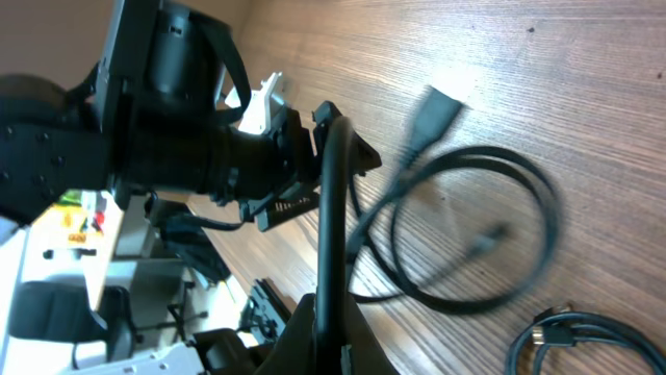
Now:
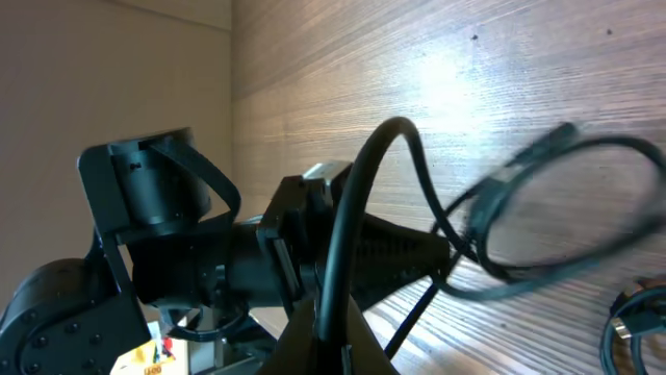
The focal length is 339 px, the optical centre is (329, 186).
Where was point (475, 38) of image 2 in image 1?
[531, 30]
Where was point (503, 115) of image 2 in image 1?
[522, 117]
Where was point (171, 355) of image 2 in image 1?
[100, 230]
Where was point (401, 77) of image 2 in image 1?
[440, 42]
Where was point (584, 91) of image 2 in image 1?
[607, 123]
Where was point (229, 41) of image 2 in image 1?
out of view
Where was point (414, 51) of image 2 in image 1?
[465, 20]
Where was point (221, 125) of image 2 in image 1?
[232, 18]
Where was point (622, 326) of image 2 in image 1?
[540, 334]
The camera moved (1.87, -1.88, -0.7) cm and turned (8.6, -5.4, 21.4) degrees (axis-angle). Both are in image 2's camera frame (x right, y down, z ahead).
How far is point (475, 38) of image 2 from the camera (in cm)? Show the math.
In image 1: (531, 30)
Lens distortion: small
Corrected for the turn = (531, 30) rotated by (-8.6, 5.4, -21.4) degrees = (497, 15)
Disparity in y = 15 - 38 = -23 px
Pixels from centre = 15 - 186 = -171 px
Depth = (focal length * move down - pixels from centre * move ahead) / disparity = (339 * (-1.88) - (-171) * (-0.7)) / (-23) = (-637.32 - 119.7) / (-23) = -757.02 / (-23) = 32.9 cm
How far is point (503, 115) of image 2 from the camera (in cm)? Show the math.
In image 1: (522, 117)
Lens distortion: small
Corrected for the turn = (522, 117) rotated by (-8.6, 5.4, -21.4) degrees = (527, 93)
Disparity in x = 527 - 503 = 24 px
Pixels from centre = 527 - 329 = 198 px
Depth = (focal length * move right - pixels from centre * move ahead) / disparity = (339 * 1.87 - 198 * (-0.7)) / 24 = (633.93 - (-138.6)) / 24 = 772.53 / 24 = 32.2 cm
